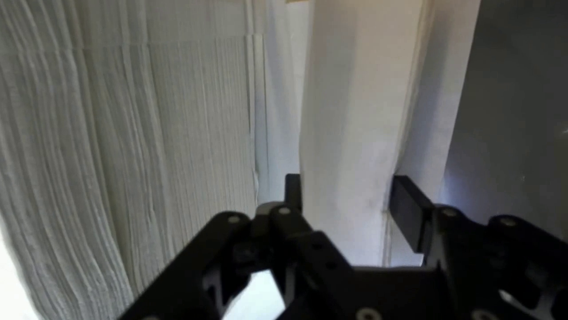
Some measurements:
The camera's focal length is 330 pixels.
<question>What's the camera's distance to point (498, 265)?
(A) 115 millimetres
(B) 79 millimetres
(C) 169 millimetres</question>
<answer>(A)</answer>
<question>Say the depth of point (194, 60).
(A) 255 millimetres
(B) 365 millimetres
(C) 178 millimetres</question>
<answer>(C)</answer>
<question>How much distance separates the camera from point (478, 188)?
(A) 185 millimetres
(B) 383 millimetres
(C) 552 millimetres
(D) 266 millimetres</question>
<answer>(B)</answer>
<question>Compute the depth of point (484, 182) in camera coordinates.
(A) 379 millimetres
(B) 1222 millimetres
(C) 560 millimetres
(D) 827 millimetres</question>
<answer>(A)</answer>
<question>How far is point (178, 233) from me, looking through this camera?
(A) 185 millimetres
(B) 88 millimetres
(C) 41 millimetres</question>
<answer>(A)</answer>
<question>Compute the depth of point (508, 197) in camera coordinates.
(A) 377 millimetres
(B) 1628 millimetres
(C) 783 millimetres</question>
<answer>(A)</answer>
